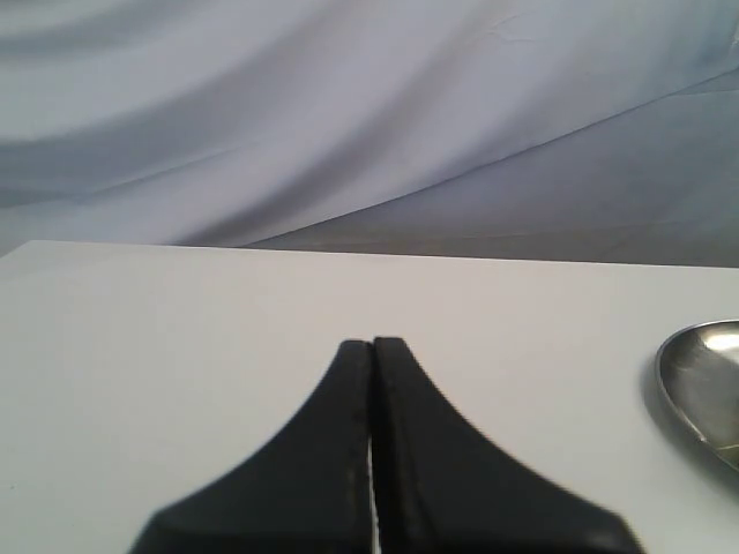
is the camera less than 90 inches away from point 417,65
yep
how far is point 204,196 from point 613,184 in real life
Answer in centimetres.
about 75.5 centimetres
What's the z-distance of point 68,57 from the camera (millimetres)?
about 984 millimetres
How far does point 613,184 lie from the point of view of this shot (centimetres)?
about 103.7 centimetres
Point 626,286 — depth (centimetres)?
about 61.2 centimetres
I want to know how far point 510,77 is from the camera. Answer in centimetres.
about 95.7 centimetres
